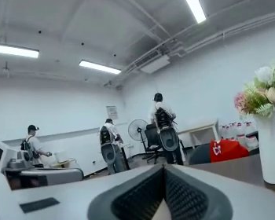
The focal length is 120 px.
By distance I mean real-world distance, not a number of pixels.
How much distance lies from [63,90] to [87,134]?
1.548 m

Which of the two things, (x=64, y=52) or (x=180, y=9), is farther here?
(x=64, y=52)

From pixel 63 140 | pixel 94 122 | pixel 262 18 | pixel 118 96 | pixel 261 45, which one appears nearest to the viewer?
pixel 262 18

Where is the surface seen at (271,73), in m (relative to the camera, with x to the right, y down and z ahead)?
(0.314, -0.089, 0.165)

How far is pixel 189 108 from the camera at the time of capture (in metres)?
3.218

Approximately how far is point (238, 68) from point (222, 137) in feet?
6.013

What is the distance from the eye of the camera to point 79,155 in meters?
3.356

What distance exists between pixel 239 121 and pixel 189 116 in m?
1.412

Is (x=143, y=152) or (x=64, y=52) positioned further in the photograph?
(x=143, y=152)

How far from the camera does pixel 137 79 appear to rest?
4.596m

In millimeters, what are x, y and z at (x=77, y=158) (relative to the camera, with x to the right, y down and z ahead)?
(-1774, 1373, 3305)

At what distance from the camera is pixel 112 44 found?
3024mm

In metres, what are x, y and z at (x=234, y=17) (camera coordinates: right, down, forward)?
(2.481, -2.570, 2.013)

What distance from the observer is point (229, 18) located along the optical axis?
6.944ft

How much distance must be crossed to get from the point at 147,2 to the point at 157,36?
903 millimetres

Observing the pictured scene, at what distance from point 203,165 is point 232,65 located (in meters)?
3.058

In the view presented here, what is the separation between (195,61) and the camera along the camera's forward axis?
3.028 meters

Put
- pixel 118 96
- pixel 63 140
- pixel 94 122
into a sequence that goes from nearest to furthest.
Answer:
pixel 63 140 < pixel 94 122 < pixel 118 96

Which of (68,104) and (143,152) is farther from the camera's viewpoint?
(143,152)

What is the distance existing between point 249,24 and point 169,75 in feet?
8.800

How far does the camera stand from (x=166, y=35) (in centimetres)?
307.1

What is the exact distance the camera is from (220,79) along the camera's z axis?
2.547 meters

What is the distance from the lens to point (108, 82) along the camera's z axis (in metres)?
4.196
